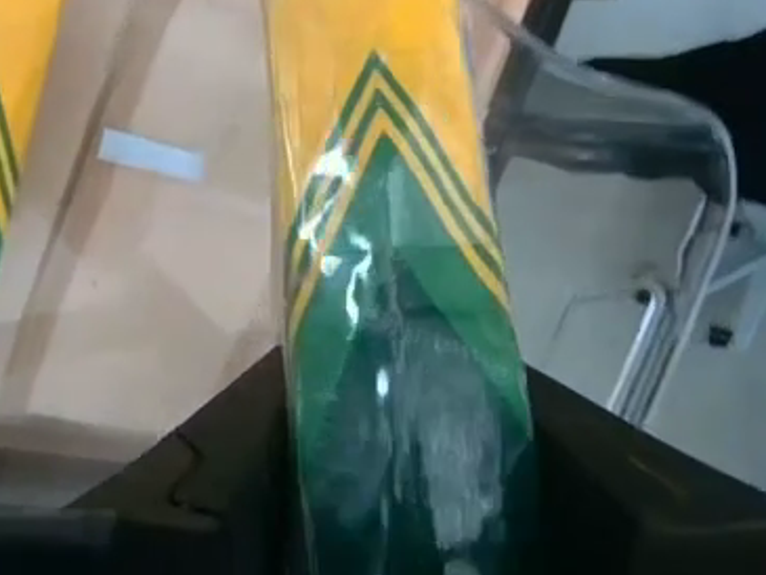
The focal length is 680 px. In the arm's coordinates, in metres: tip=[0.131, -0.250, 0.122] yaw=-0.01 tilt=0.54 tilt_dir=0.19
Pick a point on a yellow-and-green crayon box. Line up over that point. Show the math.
Yellow-and-green crayon box: at (387, 332)
Spot straight below the gripper: (151, 226)
Error right in the picture ≈ -0.019 m (measured in the arm's xy plane; from this camera angle, the point appears right of the landing spot)
Error up in the picture ≈ 0.019 m (measured in the arm's xy plane; from this camera angle, the point appears below the landing spot)
Picture right, in the arm's axes = (cos(yaw), sin(yaw)) = (cos(-0.01), sin(-0.01)) = (1.000, -0.010)
Picture up, in the arm's axes = (-sin(yaw), cos(yaw)) = (0.010, 1.000)
Move = error right × picture right + error up × picture up = -0.019 × (1.000, -0.010) + 0.019 × (0.010, 1.000) = (-0.019, 0.019) m
Target = tip + move = (0.131, -0.250) + (-0.019, 0.019) = (0.112, -0.231) m
Length of the move = √((-0.019)² + 0.019²) = 0.027 m
Lined up already (within 0.02 m)? 0.027 ≥ 0.02, so no
